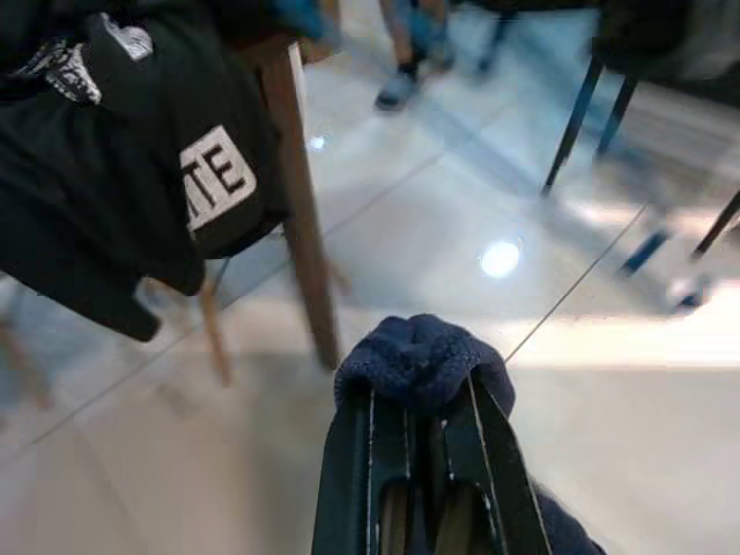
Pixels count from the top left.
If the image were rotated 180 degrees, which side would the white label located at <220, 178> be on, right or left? right
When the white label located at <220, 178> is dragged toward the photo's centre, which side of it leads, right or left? right
